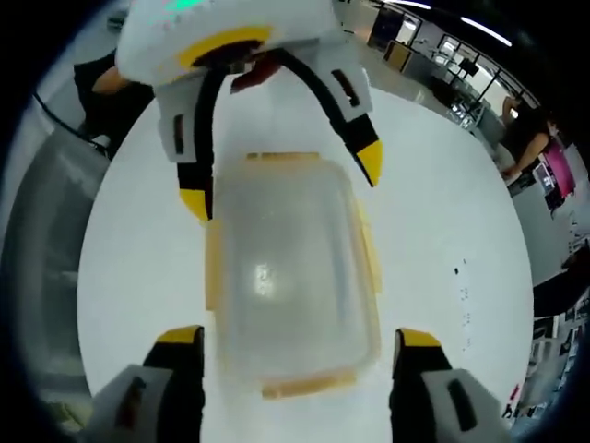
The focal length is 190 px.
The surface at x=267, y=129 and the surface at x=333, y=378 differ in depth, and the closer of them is the surface at x=333, y=378.
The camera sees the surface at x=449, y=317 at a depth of 0.192 m.
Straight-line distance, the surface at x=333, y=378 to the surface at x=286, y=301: 0.099 m.
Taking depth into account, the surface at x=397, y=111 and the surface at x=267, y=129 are 0.338 m apart.
